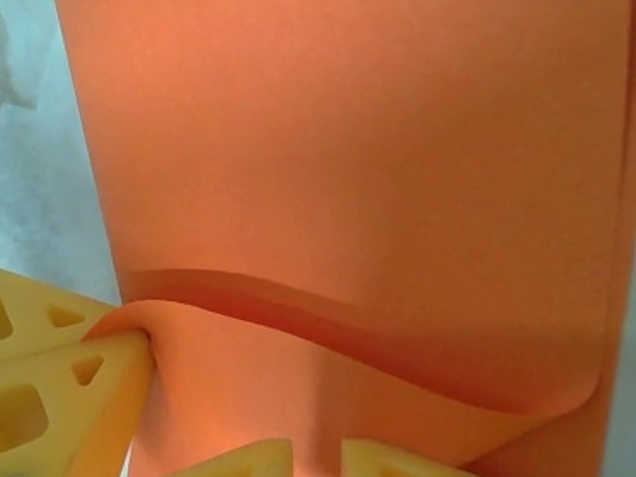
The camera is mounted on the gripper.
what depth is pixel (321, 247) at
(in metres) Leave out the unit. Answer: 0.09
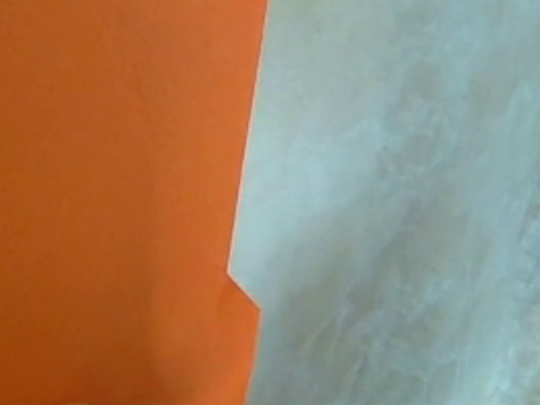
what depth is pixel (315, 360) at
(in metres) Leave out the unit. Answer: 0.15
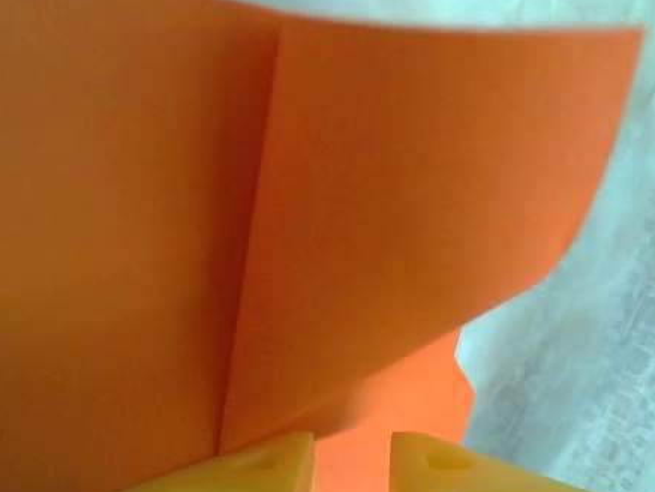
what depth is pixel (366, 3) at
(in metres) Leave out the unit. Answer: 0.07
